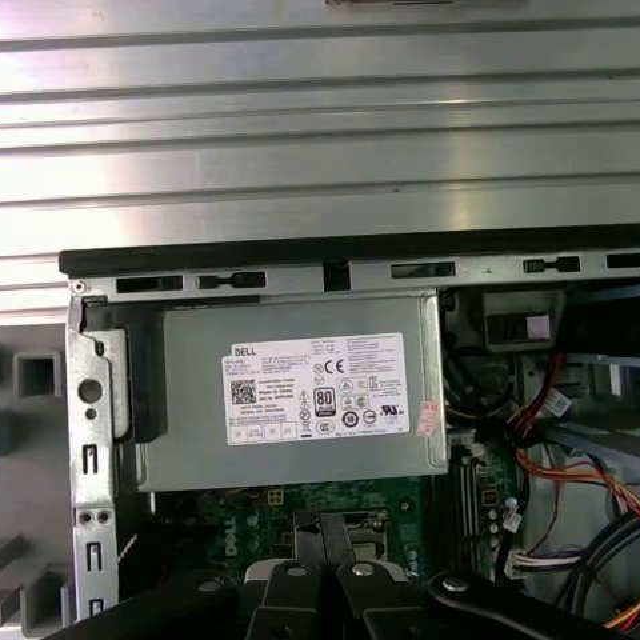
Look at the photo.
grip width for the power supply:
8 cm
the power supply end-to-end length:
12 cm
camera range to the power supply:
22 cm
